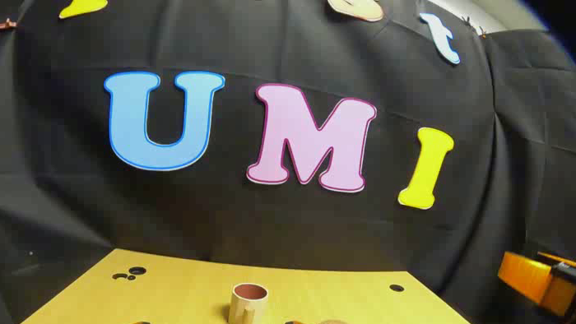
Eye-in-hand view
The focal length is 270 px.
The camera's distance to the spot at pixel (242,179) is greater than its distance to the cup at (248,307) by 30.4cm.
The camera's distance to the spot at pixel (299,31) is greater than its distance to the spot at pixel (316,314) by 16.7cm.
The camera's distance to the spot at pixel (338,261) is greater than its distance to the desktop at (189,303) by 32.4cm.
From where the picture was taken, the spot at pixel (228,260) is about 75.7cm away.
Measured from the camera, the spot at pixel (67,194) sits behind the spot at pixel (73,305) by 25.6cm.
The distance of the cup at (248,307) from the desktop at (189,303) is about 18.7cm.
